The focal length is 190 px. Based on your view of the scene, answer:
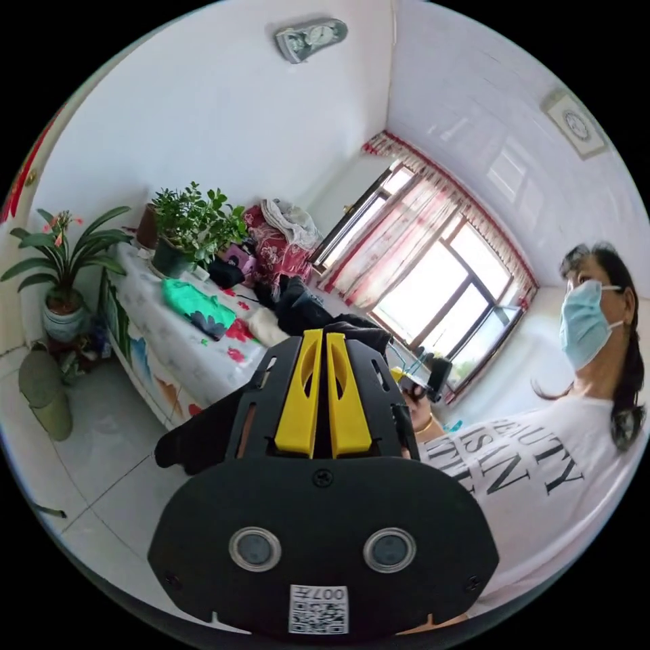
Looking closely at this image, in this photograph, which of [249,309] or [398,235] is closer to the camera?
[249,309]

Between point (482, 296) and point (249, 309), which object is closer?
point (249, 309)

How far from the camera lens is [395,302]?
8.984 feet

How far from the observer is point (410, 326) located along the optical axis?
2817 mm

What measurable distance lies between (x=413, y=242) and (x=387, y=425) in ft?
9.481

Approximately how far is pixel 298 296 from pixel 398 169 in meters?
2.637

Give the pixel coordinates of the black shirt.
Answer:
[203,441]

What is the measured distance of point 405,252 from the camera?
2411 mm

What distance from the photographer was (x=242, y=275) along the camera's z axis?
1.394m

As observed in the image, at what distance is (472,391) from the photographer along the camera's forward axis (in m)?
2.401

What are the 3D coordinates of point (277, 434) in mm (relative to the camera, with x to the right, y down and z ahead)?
(-18, 38, 63)

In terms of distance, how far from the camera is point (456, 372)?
2622 mm

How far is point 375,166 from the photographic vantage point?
1.970 metres

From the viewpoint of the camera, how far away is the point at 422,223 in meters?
2.273

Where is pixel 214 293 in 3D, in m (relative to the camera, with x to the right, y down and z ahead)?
(-0.685, -0.225, 1.031)

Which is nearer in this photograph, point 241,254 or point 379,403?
point 379,403

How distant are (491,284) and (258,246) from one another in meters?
3.411

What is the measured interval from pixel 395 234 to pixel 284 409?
281.1 centimetres
